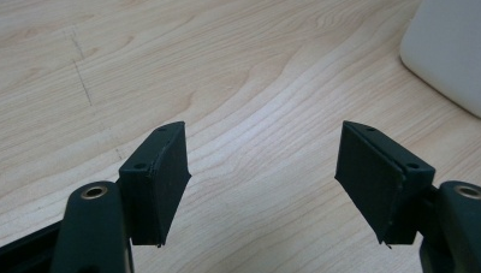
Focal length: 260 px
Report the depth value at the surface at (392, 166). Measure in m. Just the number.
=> 0.074
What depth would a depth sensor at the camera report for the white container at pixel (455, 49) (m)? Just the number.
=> 0.179
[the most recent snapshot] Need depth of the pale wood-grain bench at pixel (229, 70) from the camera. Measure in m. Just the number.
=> 0.216
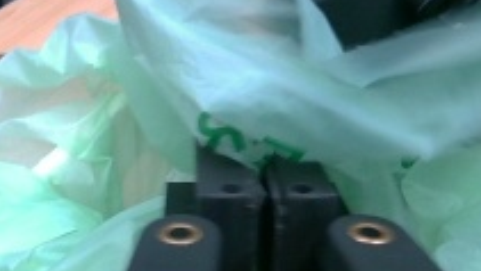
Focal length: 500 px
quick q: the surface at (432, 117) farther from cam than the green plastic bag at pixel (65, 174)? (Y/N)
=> N.
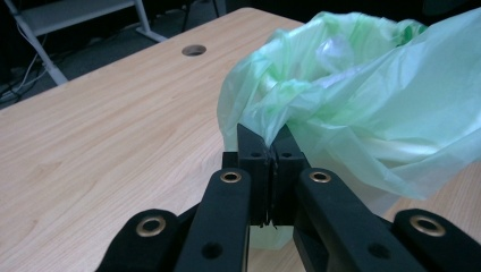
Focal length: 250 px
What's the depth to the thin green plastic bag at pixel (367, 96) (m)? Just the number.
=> 0.100
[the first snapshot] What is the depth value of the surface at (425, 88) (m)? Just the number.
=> 0.204
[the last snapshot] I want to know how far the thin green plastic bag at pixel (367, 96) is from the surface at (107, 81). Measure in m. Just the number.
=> 0.443
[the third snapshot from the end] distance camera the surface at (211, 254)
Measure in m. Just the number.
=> 0.136
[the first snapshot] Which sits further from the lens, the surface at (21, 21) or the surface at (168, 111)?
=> surface at (21, 21)
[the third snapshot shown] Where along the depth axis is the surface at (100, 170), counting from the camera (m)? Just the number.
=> 0.296
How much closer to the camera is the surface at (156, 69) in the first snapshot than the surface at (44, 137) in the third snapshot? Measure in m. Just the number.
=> 0.121
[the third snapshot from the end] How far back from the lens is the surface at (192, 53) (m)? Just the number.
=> 0.228
